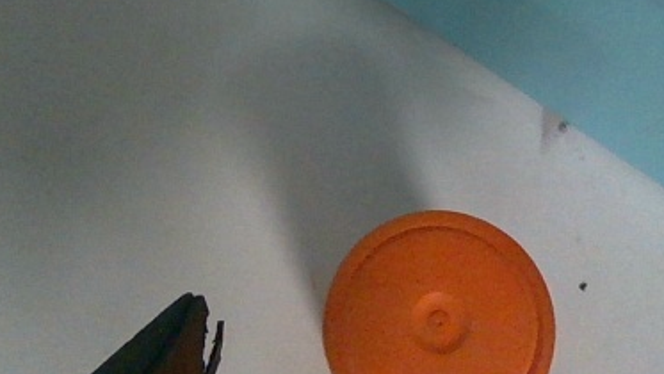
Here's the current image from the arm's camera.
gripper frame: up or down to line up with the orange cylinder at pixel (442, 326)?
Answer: down
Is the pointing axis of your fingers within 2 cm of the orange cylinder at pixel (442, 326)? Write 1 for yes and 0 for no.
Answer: 0
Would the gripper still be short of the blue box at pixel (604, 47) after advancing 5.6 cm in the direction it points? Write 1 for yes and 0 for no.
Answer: 1
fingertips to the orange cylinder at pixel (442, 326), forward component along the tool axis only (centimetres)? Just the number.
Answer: 2.6
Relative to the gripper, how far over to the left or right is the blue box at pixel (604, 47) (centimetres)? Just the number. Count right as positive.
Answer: +4.5
